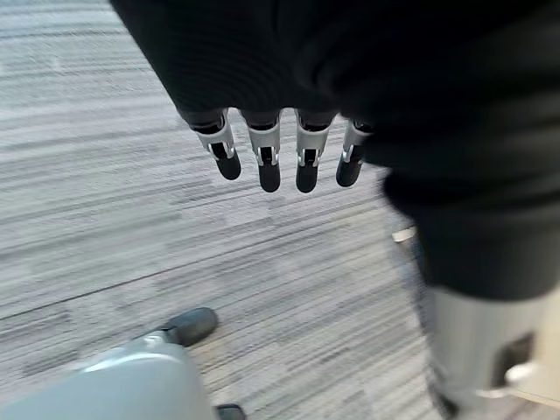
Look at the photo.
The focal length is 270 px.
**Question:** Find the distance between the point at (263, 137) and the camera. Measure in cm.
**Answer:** around 15.1 centimetres

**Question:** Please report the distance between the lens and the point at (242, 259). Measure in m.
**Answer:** around 0.597 metres

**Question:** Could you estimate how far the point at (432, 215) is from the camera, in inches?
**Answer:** around 2.3 inches

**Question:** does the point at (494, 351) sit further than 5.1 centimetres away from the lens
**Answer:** yes

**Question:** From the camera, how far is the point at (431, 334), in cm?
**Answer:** around 7.6 centimetres

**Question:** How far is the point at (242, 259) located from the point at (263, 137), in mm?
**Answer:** around 470 millimetres

